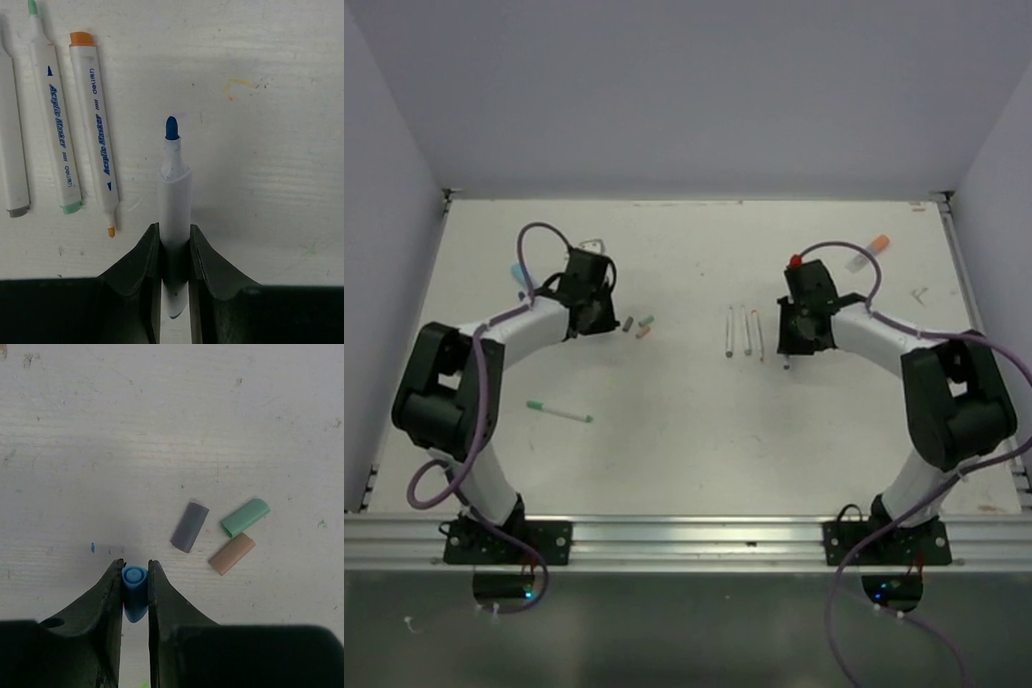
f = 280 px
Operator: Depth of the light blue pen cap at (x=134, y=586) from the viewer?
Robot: 117 mm
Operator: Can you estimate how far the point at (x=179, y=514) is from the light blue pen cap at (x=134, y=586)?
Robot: 71 mm
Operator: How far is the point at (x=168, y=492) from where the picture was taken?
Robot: 174 mm
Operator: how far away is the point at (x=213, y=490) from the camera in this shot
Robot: 180 mm
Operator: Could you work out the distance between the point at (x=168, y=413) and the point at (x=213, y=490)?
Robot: 55 mm
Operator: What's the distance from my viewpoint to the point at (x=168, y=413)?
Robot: 165 mm
